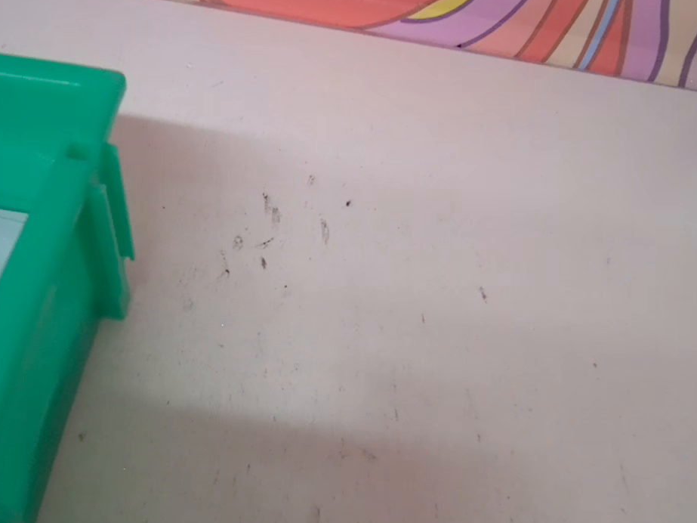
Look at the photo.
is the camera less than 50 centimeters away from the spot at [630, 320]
yes

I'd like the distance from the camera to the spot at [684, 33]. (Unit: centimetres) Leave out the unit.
39.1

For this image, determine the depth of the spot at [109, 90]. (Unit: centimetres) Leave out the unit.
14.6

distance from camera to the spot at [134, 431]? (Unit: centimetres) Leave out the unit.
16.4

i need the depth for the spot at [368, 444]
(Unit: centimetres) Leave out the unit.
18.4

